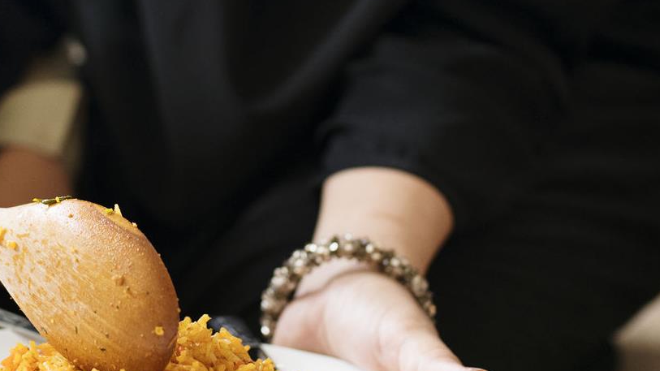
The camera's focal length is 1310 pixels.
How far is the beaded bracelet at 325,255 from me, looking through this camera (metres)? The depth is 0.637 metres.
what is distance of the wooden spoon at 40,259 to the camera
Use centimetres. I'd estimate 53.6 centimetres.
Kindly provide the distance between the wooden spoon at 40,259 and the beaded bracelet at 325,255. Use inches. ~6.4 inches
